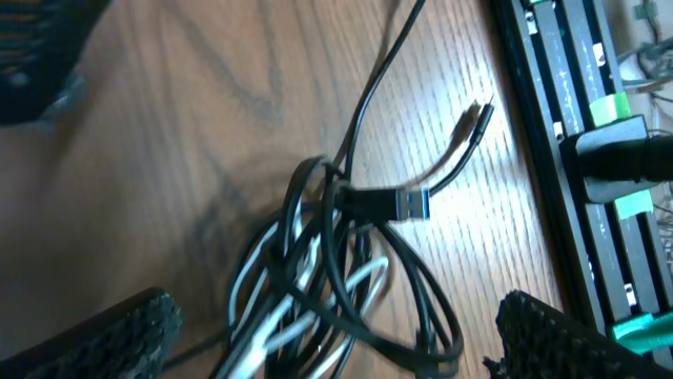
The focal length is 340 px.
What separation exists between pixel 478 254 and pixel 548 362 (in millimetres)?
160

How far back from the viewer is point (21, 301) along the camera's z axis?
20.3cm

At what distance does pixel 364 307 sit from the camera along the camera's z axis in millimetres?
222

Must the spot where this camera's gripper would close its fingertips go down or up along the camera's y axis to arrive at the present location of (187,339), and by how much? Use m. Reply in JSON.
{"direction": "down", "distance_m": 0.061}

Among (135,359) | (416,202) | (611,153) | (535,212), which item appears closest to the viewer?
(135,359)

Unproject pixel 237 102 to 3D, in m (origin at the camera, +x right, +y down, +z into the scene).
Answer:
(-0.064, -0.054, 0.214)

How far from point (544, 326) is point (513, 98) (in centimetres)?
19.4

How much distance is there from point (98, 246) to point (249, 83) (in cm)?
13.7

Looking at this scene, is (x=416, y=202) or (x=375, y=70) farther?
(x=375, y=70)

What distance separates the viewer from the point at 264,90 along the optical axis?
0.215 metres

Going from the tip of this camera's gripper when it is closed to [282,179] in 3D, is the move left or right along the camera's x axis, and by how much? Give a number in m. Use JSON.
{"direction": "left", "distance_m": 0.035}

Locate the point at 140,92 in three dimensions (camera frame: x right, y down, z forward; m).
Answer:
(-0.122, -0.060, 0.208)

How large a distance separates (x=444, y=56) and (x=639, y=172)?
131 mm

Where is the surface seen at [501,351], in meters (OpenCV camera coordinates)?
(0.113, 0.112, 0.236)

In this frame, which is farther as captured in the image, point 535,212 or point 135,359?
point 535,212

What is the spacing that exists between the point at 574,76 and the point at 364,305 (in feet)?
0.656

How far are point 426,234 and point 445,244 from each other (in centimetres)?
1.5

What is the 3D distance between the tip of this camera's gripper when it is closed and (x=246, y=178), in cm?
13.9

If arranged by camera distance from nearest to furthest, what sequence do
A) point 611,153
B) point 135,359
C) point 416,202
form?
point 135,359 → point 416,202 → point 611,153

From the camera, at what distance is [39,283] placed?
0.204 m

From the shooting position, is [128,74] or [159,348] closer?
[159,348]

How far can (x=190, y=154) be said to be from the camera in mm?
212

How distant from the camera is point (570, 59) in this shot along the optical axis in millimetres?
216

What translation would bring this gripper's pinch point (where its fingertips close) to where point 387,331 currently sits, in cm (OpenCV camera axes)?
(3.3, 6.1, 13.2)

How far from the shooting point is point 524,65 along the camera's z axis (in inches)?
8.46

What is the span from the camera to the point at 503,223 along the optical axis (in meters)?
0.233

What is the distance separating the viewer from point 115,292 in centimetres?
20.9
